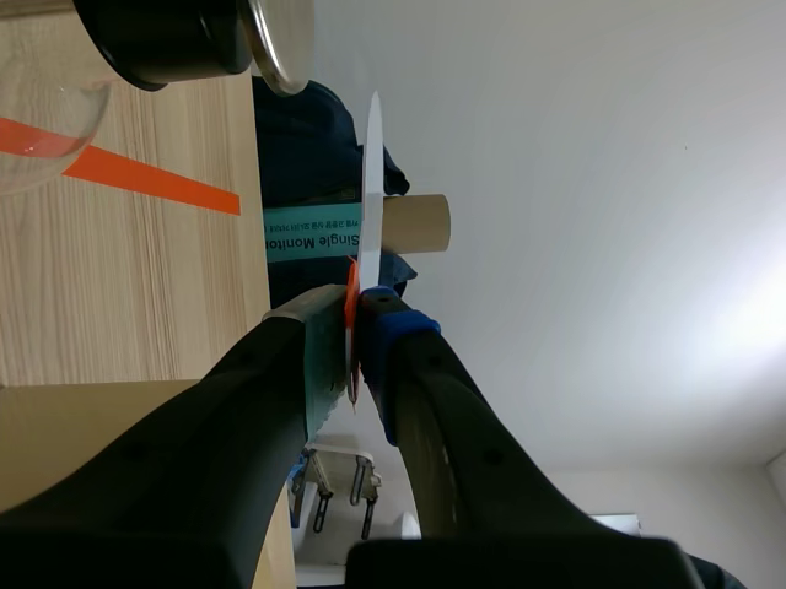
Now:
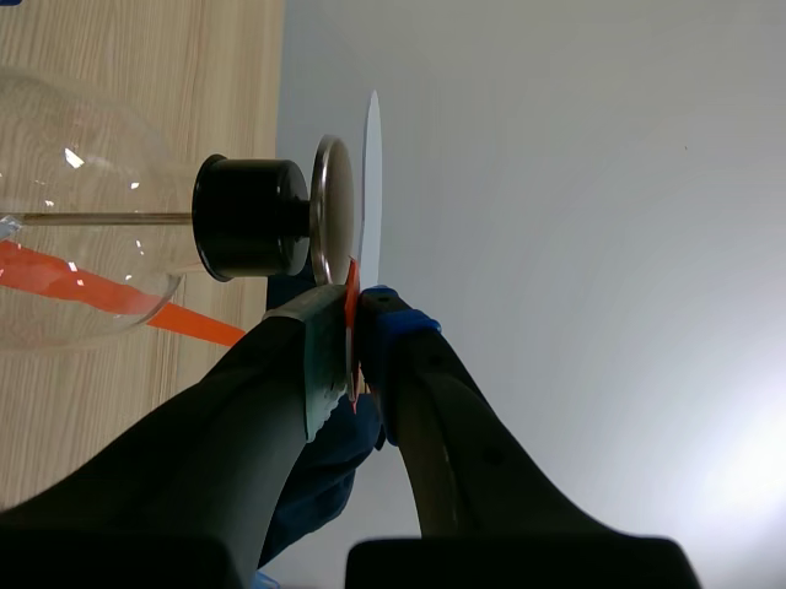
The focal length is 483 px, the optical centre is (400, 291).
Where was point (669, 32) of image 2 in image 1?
out of view
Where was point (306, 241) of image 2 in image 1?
[246, 29]
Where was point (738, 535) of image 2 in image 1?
[738, 374]
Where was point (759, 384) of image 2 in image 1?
[780, 229]
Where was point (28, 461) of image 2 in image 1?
[4, 335]
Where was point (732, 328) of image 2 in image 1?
[760, 170]
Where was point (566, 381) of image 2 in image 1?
[579, 236]
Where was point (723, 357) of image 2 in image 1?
[746, 203]
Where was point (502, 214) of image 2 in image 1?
[513, 53]
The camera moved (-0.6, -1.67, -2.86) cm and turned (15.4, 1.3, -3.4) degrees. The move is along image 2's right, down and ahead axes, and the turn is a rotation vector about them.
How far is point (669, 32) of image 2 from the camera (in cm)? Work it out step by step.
Match in image 1: out of view, so can't triangulate
Estimated depth ≈ 84.4 cm
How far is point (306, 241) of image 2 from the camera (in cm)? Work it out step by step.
Match in image 1: (246, 29)
Lens distortion: small
With the camera's turn undone = (246, 29) rotated by (-15.4, -1.3, 3.4) degrees = (261, 170)
Parallax in y = 170 - 241 = -71 px
Pixels from centre = 170 - 291 = -121 px
Depth = (focal length * move down - pixels from centre * move ahead) / parallax = (483 * (-1.67) - (-121) * (-2.86)) / (-71) = (-806.61 - 346.06) / (-71) = -1152.67 / (-71) = 16.2 cm
